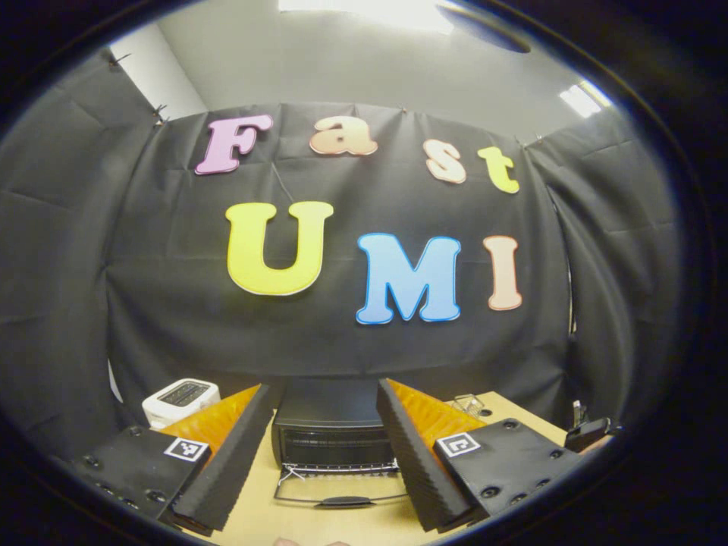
distance camera to the surface at <271, 300>	0.68 m
camera depth of the surface at <293, 327>	0.69 m
distance camera to the surface at <365, 279>	0.75 m
the surface at <348, 175> depth estimate	0.78 m
camera range to the surface at <432, 381>	0.76 m
estimated depth of the surface at <214, 432>	0.07 m
measured depth of the surface at <519, 277>	0.85 m
